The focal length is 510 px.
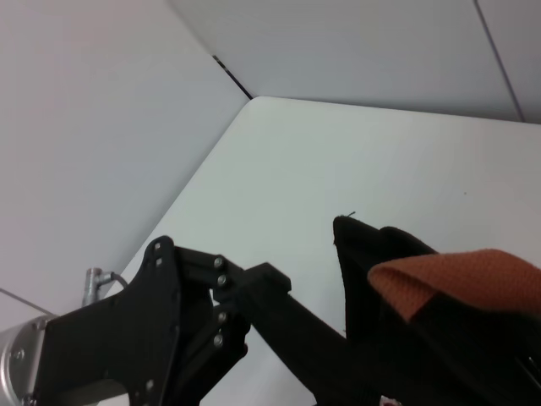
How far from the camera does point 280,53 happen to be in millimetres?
622

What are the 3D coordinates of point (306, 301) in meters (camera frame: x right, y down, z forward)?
(0.028, 0.092, 0.483)

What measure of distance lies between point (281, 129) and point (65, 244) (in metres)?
0.310

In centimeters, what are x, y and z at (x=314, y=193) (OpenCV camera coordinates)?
(4.2, -1.2, 56.3)

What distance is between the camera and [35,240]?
61.8cm

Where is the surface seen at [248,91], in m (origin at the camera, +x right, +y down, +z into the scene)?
(-0.043, -0.172, 0.783)

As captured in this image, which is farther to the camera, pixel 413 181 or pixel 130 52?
pixel 130 52

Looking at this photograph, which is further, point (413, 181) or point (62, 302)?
point (62, 302)

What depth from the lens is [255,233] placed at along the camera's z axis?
0.581 metres

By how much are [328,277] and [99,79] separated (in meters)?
0.371

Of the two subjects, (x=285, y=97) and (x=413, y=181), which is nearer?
(x=413, y=181)

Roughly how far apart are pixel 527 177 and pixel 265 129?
1.190ft

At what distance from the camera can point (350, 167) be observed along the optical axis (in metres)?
0.553

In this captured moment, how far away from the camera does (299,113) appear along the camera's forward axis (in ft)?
2.214

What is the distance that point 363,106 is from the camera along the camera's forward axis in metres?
0.618

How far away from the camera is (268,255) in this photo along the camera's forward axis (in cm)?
54.7

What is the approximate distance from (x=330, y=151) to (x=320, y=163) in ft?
0.059

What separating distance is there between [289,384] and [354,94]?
33.7 cm

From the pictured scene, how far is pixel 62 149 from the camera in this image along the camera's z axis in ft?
2.015

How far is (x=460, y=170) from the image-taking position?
46.8 centimetres

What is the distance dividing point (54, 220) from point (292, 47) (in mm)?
353
